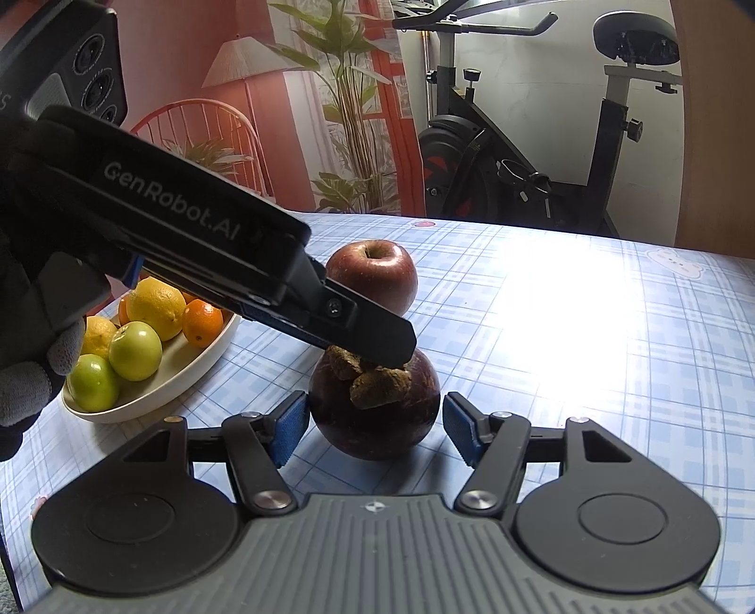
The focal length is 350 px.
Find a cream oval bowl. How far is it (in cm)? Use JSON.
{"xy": [156, 397], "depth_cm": 19.5}
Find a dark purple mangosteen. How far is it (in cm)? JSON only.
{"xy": [378, 416], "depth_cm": 11.9}
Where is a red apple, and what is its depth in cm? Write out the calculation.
Position in the image: (373, 274)
Endpoints: (339, 248), (417, 289)
Size in pixels = √((417 − 339)² + (289 − 248)²) = 88 px
True size ≈ 5.9 cm
Distance from the camera = focal length × true size ÷ size in pixels = 350 × 5.9 ÷ 88 = 23.5 cm
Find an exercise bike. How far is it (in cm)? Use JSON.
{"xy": [601, 161], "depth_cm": 65.9}
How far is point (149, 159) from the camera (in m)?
0.061
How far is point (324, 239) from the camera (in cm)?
43.5
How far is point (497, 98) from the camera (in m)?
1.113
